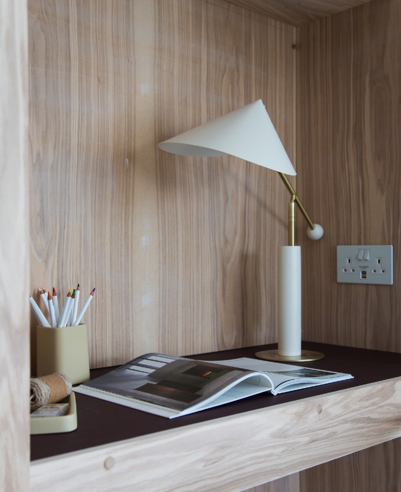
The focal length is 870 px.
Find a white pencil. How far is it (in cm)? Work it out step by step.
Position in the image: (76, 306)
Opposite edges: (73, 325), (78, 284)
Span in the image = √((78 − 73)² + (325 − 284)²) = 41 px
True span ≈ 8.2 cm
Depth = focal length × true span ÷ span in the image = 870 × 8.2 ÷ 41 = 174.0 cm
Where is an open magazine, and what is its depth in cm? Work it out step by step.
Position in the image: (197, 383)
Opposite edges: (73, 388), (350, 375)
Span in the image = √((350 − 73)² + (388 − 375)²) = 277 px
True span ≈ 50.5 cm
Depth = focal length × true span ÷ span in the image = 870 × 50.5 ÷ 277 = 158.6 cm
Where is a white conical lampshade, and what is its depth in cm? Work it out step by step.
Position in the image: (235, 139)
Opposite edges: (159, 144), (280, 141)
Span in the image = √((280 − 159)² + (144 − 141)²) = 121 px
True span ≈ 24.8 cm
Depth = focal length × true span ÷ span in the image = 870 × 24.8 ÷ 121 = 178.3 cm
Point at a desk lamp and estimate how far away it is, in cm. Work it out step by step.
Position in the image: (268, 154)
Opposite edges: (229, 113), (312, 359)
Span in the image = √((312 − 229)² + (359 − 113)²) = 260 px
True span ≈ 53.9 cm
Depth = focal length × true span ÷ span in the image = 870 × 53.9 ÷ 260 = 180.4 cm
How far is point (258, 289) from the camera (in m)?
2.150
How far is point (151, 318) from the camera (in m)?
1.911
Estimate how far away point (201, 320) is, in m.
2.008
